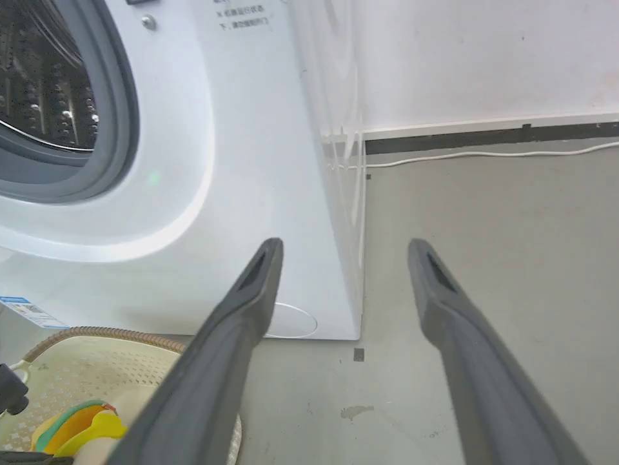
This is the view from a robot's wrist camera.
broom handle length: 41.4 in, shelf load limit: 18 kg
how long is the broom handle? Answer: The broom handle is 41.4 in long.
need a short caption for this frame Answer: A gripper reaches over a grey floor beside a white front-loading washing machine and a basket.
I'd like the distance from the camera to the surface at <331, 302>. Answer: Approximately 40.2 cm.
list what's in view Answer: washing machine, basket with colourful items, white cable, wall, floor, gripper fingers
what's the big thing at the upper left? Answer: a front-loading washing machine
